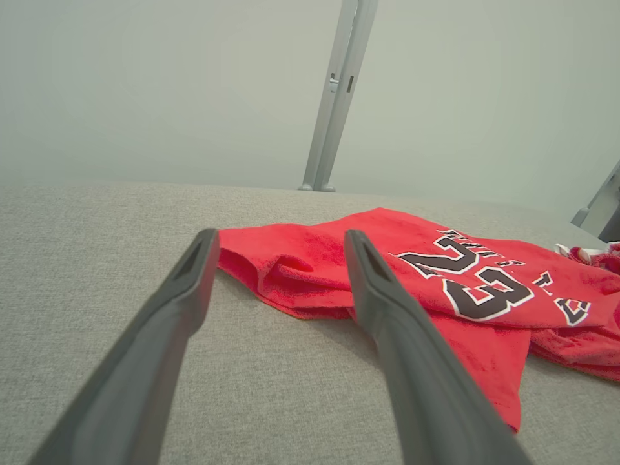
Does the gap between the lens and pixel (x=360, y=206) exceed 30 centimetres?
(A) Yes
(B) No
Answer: A
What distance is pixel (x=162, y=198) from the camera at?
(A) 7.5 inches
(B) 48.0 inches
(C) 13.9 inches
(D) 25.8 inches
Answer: C
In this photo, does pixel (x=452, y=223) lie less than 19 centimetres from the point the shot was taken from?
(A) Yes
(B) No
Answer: B
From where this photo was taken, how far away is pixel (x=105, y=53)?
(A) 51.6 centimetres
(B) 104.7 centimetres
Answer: A
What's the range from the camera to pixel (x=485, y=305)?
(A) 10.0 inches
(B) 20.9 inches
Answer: A
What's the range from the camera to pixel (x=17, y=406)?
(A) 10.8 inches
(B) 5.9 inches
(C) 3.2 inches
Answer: B
